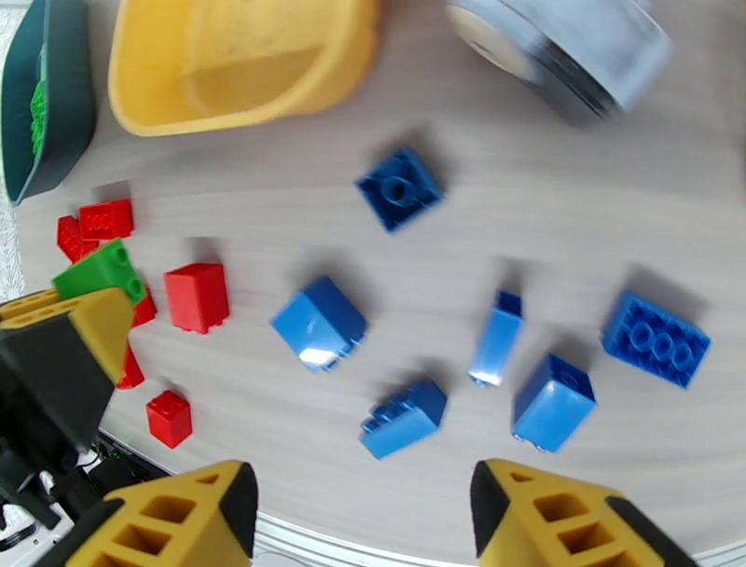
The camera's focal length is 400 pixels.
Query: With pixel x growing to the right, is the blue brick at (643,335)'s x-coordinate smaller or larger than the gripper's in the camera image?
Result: larger
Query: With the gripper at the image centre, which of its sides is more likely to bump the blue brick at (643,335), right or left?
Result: right
